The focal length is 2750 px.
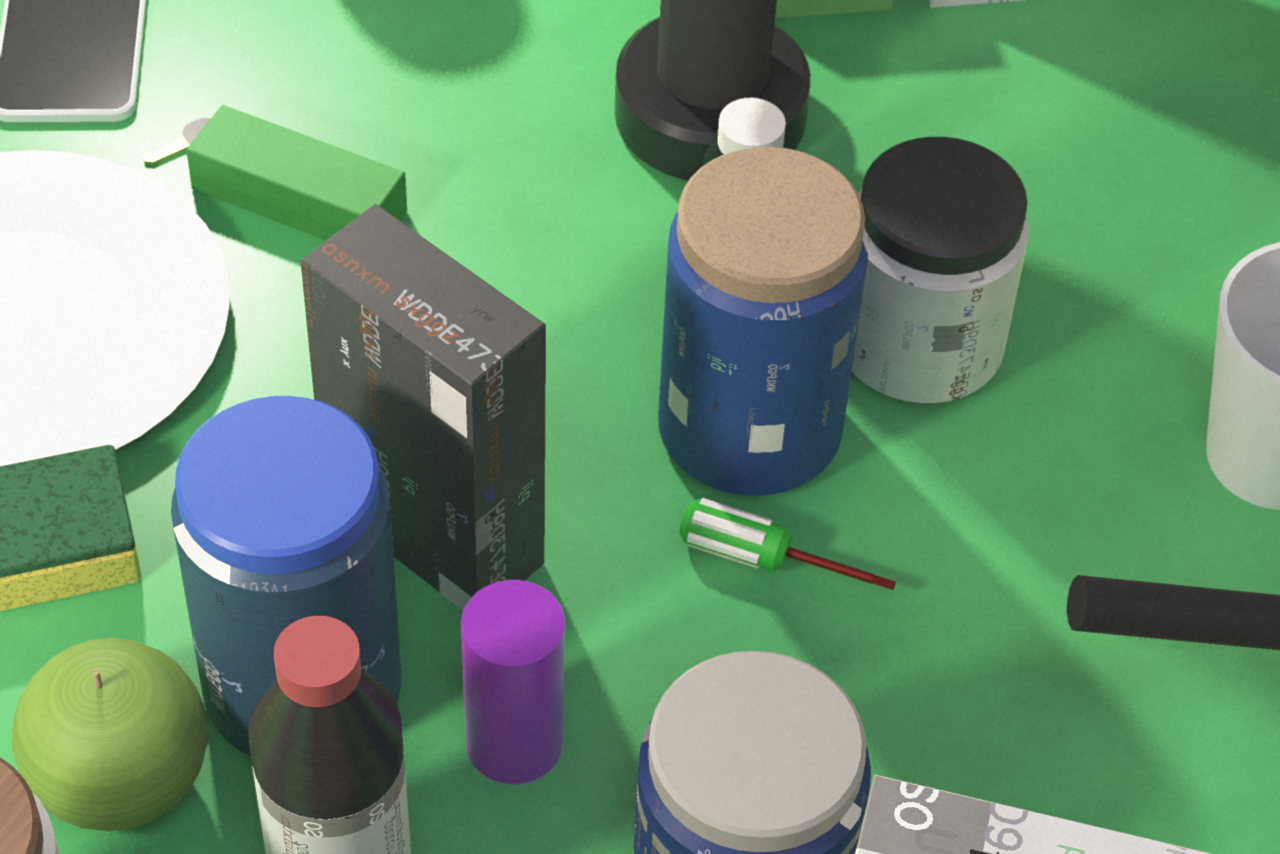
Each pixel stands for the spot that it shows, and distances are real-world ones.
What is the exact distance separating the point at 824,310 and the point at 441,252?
0.528 feet

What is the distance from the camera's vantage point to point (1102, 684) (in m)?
1.17

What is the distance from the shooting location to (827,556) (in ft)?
3.97

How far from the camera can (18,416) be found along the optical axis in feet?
4.07

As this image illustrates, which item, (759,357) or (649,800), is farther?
(759,357)

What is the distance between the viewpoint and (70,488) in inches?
46.55

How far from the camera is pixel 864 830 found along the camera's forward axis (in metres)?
0.90

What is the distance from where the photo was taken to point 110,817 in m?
1.08

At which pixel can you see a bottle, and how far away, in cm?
(328, 749), 98.3 cm

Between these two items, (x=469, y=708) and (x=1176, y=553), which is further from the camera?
(x=1176, y=553)

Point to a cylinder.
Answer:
(513, 681)

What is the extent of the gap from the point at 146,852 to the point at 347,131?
409 mm

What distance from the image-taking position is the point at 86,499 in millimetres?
1179

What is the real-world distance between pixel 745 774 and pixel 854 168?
1.378 feet

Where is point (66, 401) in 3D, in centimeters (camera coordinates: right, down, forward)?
(-26.0, -1.2, 124.5)

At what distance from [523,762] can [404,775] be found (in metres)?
0.10

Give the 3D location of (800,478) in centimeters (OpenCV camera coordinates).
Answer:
(7.1, 2.3, 122.1)

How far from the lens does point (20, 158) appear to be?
52.10 inches

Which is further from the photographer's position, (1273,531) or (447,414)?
(1273,531)
